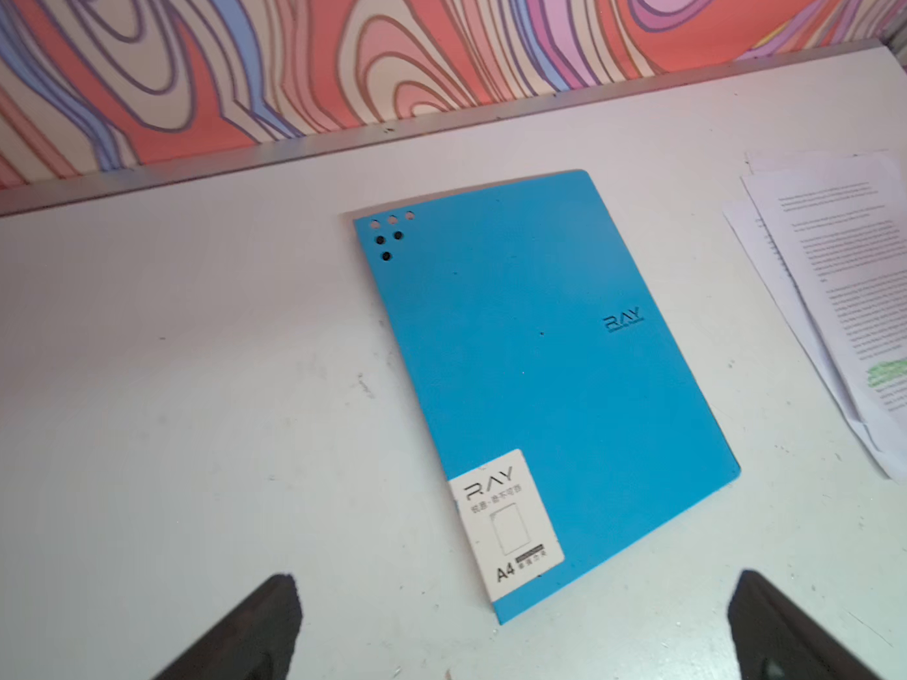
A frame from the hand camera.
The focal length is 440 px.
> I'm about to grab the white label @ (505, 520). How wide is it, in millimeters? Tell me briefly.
The span of the white label @ (505, 520) from edge to edge is 57 mm.
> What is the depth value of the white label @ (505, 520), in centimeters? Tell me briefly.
The white label @ (505, 520) appears at a camera distance of 31.0 cm.
